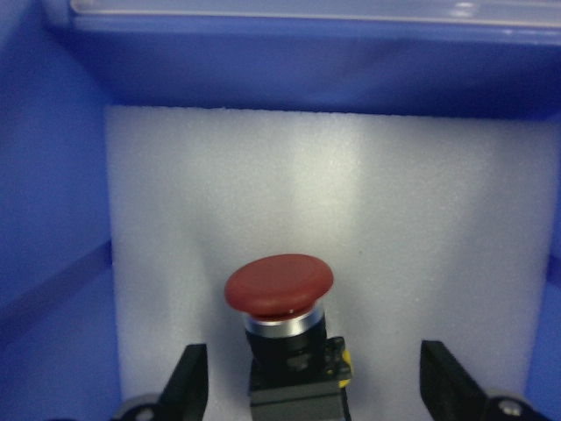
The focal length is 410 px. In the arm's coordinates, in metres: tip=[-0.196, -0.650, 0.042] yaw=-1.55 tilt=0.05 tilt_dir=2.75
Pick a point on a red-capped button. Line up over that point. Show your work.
Red-capped button: at (281, 285)
Where the gripper would land: (313, 360)
Gap right in the image ≈ -0.011 m
Gap up in the image ≈ 0.035 m
Image right, in the arm's axes = (cos(yaw), sin(yaw)) = (cos(-1.55), sin(-1.55)) = (0.021, -1.000)
Image up, in the arm's axes = (-sin(yaw), cos(yaw)) = (1.000, 0.021)
Move = gap right · image right + gap up · image up = -0.011 · (0.021, -1.000) + 0.035 · (1.000, 0.021) = (0.035, 0.012) m
Goal = tip + move = (-0.196, -0.650) + (0.035, 0.012) = (-0.161, -0.638) m
Length of the move = √(0.035² + 0.012²) = 0.037 m
Lined up before the move (within 0.02 m)? 0.037 ≥ 0.02, so no
